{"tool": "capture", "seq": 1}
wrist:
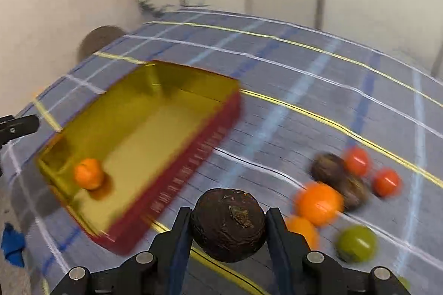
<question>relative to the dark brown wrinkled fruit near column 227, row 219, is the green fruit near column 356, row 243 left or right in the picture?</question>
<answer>Right.</answer>
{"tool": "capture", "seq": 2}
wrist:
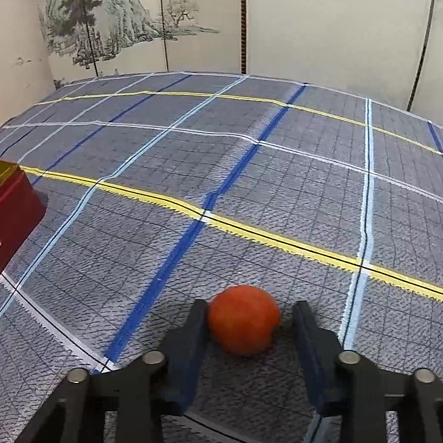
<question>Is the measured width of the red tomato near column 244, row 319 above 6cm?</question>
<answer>Nope.</answer>
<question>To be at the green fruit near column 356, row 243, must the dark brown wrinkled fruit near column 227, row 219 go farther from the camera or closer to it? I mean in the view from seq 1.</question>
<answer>Farther.</answer>
